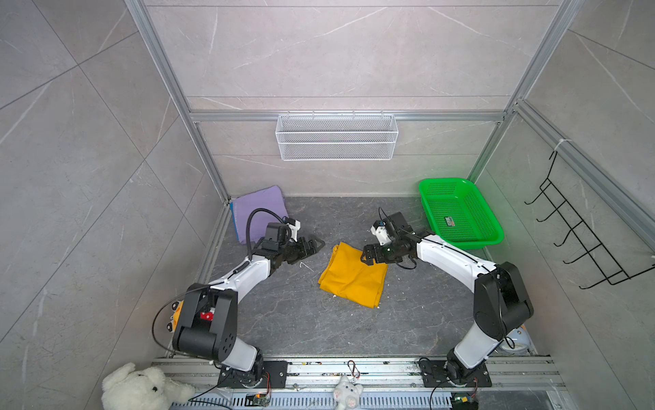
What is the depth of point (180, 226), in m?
0.903
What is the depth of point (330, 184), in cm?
121.6
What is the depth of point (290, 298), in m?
0.907
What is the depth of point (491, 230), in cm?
101.9
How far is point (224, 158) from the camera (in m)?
1.095
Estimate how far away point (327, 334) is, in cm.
82.7
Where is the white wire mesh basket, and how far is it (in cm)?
(294, 142), 89.8 cm
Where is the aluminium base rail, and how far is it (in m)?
(303, 374), 0.766 m
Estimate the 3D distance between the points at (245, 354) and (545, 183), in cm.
101.1
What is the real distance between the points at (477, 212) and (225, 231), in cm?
112.8
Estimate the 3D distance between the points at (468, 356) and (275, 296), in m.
0.624
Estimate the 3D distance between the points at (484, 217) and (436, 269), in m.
0.328
